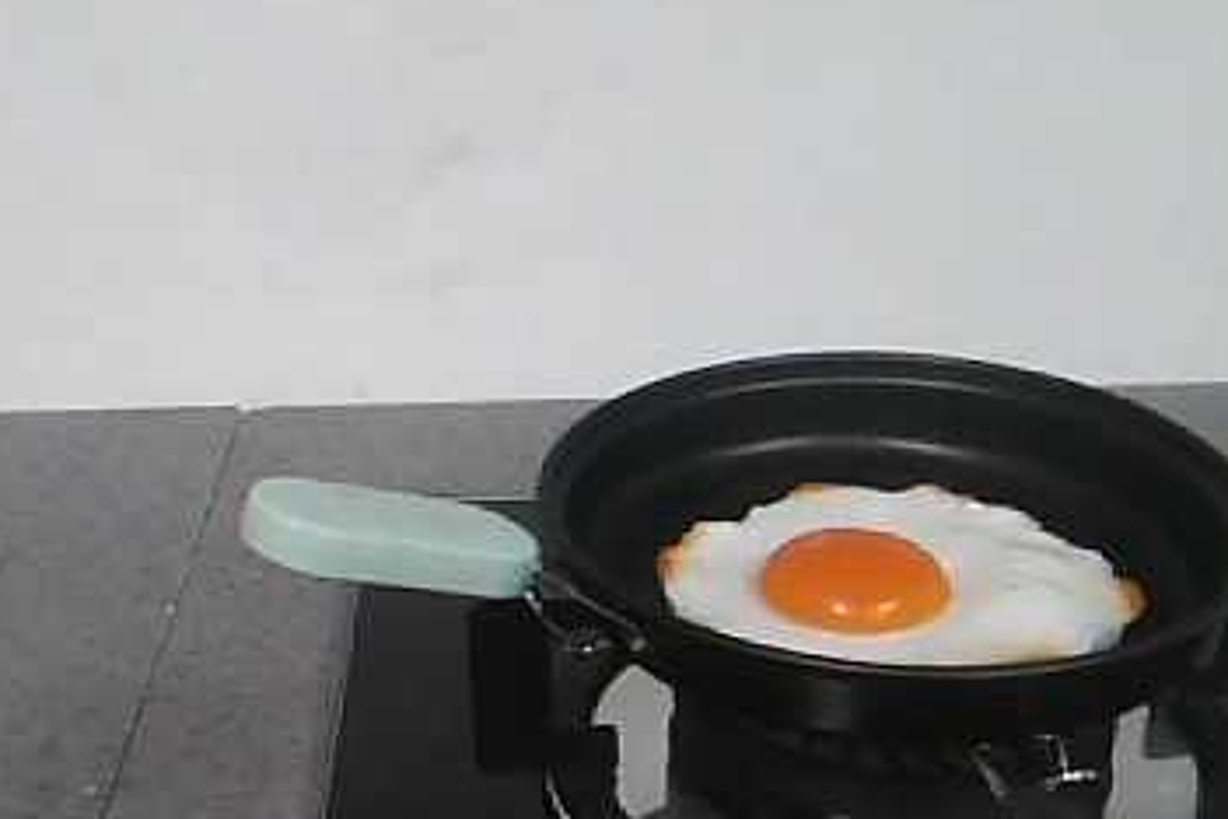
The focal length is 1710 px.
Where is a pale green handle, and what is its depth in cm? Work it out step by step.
Pixel: (341, 530)
Edge pixels: (246, 517), (537, 559)
Size in the image = √((537 − 246)² + (559 − 517)²) = 294 px
Real size ≈ 6.3 cm
Distance = focal length × real size / size in the image = 1710 × 6.3 / 294 = 36.6 cm
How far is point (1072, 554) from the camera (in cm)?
41.4
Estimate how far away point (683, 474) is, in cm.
47.1
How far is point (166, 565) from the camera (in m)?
0.588
